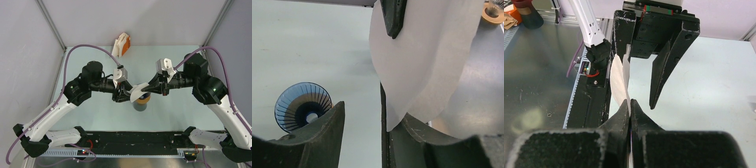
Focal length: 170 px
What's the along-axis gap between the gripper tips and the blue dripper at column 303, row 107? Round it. about 4 in
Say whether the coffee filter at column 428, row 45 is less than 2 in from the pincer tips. no
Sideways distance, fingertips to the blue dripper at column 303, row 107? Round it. left: 5 in
